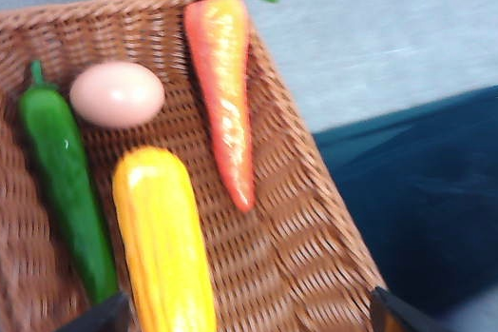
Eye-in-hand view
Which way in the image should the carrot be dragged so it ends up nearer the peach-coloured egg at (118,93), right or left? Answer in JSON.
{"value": "left"}
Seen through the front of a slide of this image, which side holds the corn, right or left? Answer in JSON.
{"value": "left"}
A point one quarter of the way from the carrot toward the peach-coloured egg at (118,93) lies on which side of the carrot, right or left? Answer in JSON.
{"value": "left"}
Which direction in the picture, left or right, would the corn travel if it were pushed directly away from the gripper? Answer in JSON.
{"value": "left"}
